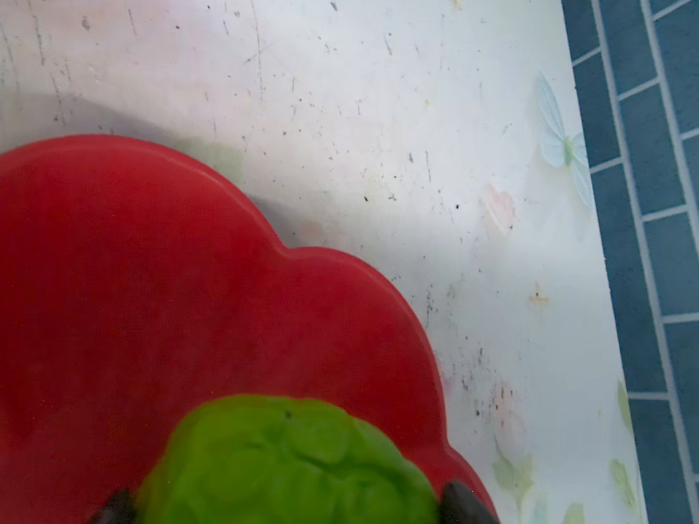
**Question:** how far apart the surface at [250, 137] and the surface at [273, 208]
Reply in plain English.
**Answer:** The surface at [250, 137] and the surface at [273, 208] are 32 millimetres apart.

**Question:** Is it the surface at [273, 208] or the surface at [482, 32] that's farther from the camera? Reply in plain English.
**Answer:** As for the surface at [273, 208] and the surface at [482, 32], the farther away is the surface at [482, 32].

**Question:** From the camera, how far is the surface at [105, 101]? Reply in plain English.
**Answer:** The distance between the camera and the surface at [105, 101] comes out to 151 millimetres.

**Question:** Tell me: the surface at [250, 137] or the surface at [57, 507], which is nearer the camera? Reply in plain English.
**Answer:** The surface at [250, 137] and the surface at [57, 507] differ in depth, and the closer of them is the surface at [57, 507].

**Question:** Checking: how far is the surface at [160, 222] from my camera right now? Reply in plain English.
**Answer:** In camera coordinates, the surface at [160, 222] has a depth of 116 millimetres.

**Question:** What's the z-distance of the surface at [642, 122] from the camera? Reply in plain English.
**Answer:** The surface at [642, 122] has a depth from the camera of 491 millimetres.

